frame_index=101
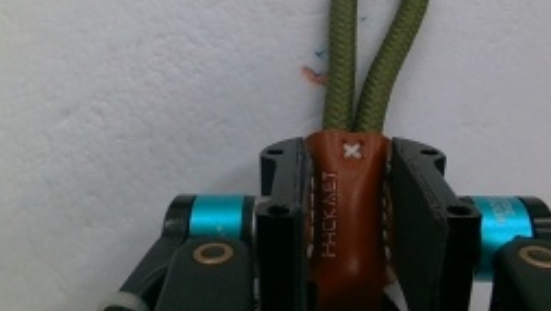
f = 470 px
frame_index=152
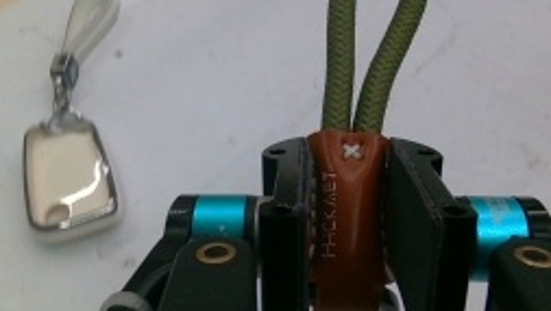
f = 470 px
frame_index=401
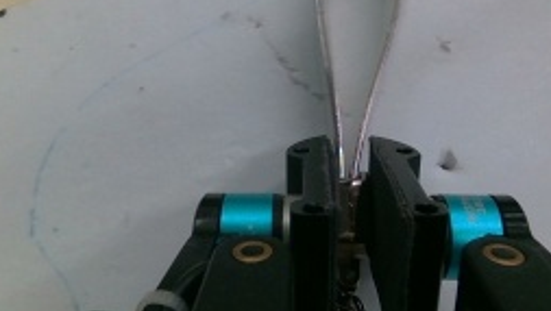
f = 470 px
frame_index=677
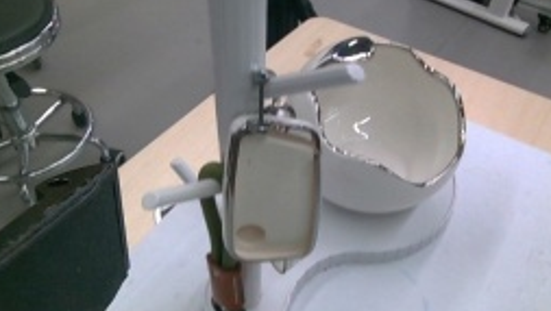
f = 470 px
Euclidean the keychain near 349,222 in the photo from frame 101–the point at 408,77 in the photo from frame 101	5.2 centimeters
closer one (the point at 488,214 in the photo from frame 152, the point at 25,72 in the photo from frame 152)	The point at 488,214 in the photo from frame 152
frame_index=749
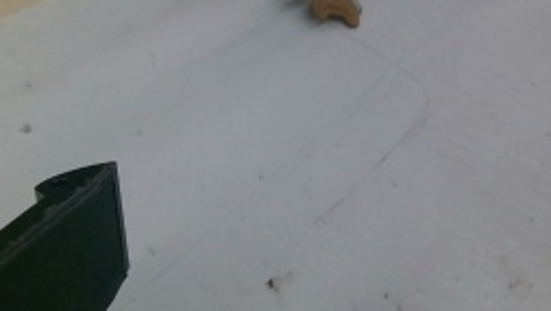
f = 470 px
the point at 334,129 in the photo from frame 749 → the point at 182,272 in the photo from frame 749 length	11.6 centimeters
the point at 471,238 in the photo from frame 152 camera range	7.1 centimeters
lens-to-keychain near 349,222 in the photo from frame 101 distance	9.1 centimeters
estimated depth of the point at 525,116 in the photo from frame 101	12.3 centimeters
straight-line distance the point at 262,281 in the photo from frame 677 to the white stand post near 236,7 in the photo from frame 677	20.9 centimeters
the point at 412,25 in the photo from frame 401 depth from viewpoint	12.7 centimeters
